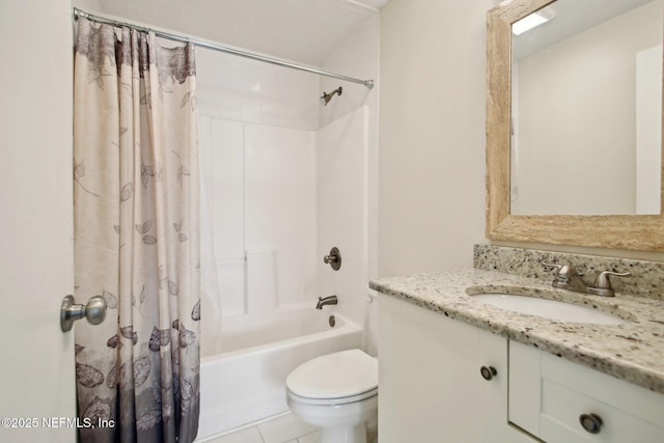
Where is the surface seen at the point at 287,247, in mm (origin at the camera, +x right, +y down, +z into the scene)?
(-362, 213, 2350)

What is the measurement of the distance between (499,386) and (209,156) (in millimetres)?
2054

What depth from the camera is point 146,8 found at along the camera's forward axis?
169 centimetres

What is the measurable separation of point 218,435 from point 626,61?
2.19 m

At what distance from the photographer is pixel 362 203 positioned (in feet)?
5.93

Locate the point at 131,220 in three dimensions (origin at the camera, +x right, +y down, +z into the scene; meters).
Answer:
(-0.83, 0.00, 1.18)

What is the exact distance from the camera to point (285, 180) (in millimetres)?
2330

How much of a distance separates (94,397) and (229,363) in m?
0.53

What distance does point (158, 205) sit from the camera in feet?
4.00

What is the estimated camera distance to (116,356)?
116cm

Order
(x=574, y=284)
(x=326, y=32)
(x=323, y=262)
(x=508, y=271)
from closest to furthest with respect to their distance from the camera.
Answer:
(x=574, y=284), (x=508, y=271), (x=326, y=32), (x=323, y=262)

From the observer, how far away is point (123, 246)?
1.16 m

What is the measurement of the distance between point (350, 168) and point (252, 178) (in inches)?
30.6

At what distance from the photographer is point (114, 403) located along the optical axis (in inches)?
45.3

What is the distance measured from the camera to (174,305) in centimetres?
126

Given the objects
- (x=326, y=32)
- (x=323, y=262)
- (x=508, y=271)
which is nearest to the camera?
(x=508, y=271)

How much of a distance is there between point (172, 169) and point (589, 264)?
1.60 metres

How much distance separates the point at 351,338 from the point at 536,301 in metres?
1.15

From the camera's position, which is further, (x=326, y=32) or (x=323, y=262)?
(x=323, y=262)

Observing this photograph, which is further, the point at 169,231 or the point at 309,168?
the point at 309,168

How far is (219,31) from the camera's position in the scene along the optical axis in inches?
75.4

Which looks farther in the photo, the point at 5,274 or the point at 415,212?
the point at 415,212

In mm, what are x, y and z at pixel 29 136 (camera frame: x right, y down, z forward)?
(-486, -137, 460)
